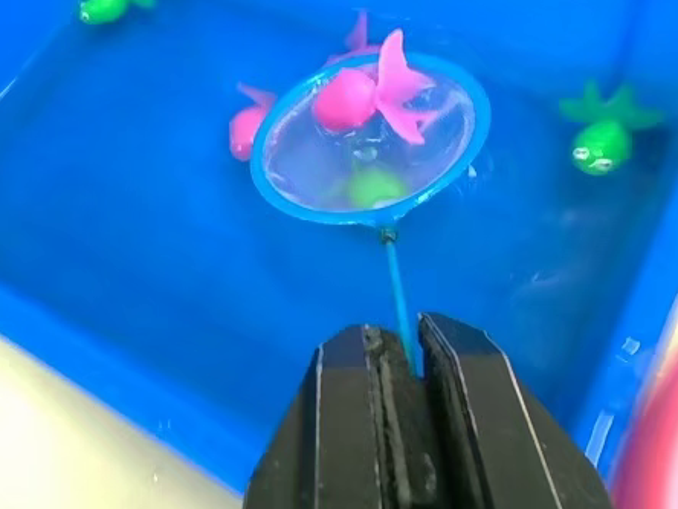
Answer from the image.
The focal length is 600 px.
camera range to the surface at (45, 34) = 291 mm
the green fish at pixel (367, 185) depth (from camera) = 183 mm
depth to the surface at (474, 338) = 77 mm
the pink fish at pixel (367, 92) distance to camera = 198 mm
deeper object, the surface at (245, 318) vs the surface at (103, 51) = the surface at (103, 51)
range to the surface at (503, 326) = 189 mm
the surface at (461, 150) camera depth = 175 mm
